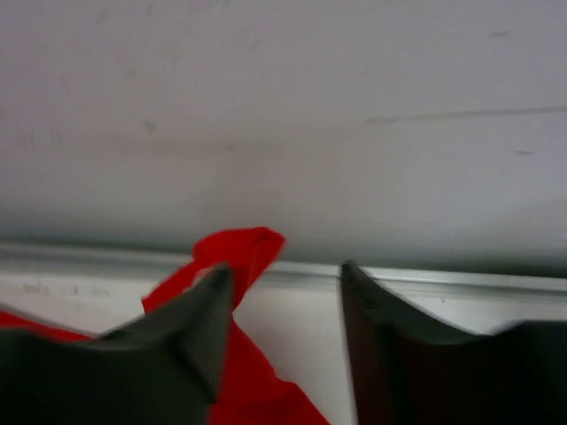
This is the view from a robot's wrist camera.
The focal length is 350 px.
The distance separating the surface at (x=58, y=202) and the surface at (x=182, y=16) is roughly 0.23m.
Looking through the camera, the surface at (x=545, y=252) is about 0.28m away.
The estimated depth of the surface at (x=182, y=16) from the camera is 0.15m.
